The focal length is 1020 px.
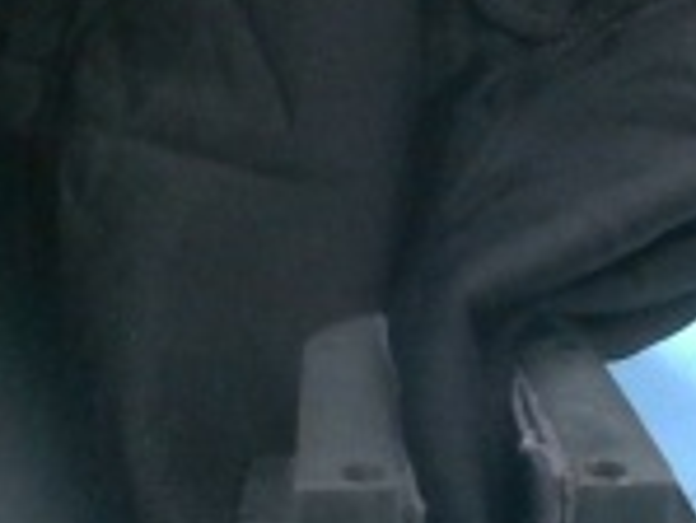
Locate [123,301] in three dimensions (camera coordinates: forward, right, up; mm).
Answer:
(142, -31, -6)

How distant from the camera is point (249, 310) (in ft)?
0.449

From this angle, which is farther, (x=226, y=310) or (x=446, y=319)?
(x=226, y=310)

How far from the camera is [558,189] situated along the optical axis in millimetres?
109

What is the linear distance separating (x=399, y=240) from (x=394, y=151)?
1.2 cm

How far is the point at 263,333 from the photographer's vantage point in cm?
13.6

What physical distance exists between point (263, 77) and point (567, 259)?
0.184 ft

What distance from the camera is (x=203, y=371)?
139 millimetres

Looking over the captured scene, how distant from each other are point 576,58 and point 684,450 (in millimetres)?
166

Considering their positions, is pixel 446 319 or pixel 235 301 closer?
pixel 446 319

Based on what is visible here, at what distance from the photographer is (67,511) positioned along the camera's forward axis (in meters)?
0.156

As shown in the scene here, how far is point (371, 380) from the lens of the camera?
96mm

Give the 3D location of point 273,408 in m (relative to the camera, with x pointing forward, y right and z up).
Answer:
(0.134, -0.010, -0.020)

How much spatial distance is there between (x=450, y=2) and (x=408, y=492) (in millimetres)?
79

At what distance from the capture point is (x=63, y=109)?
15.8cm

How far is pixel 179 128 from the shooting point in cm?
14.6

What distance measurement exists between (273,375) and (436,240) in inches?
1.35

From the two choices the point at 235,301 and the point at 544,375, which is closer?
the point at 544,375

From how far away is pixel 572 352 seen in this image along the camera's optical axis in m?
0.101

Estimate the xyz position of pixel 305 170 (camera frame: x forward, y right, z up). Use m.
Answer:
(0.136, -0.006, 0.012)

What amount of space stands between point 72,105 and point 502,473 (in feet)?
0.315
